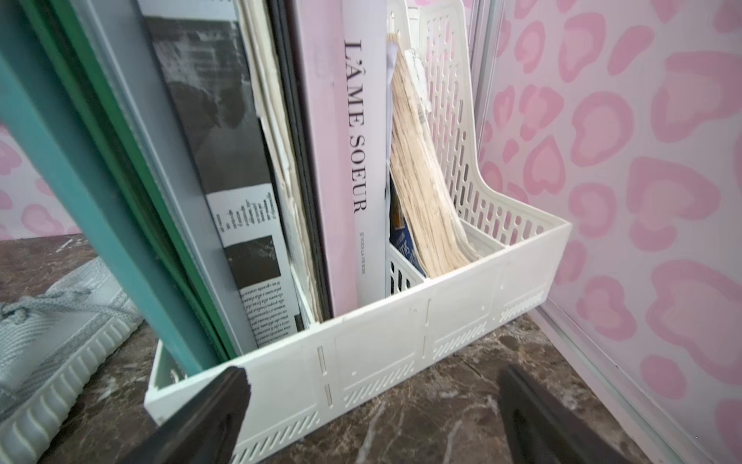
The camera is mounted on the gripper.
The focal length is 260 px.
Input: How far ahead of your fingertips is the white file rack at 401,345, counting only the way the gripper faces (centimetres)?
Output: 7.7 centimetres
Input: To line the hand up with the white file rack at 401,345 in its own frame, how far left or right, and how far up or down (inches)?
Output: Right 0.9 inches, down 2.7 inches
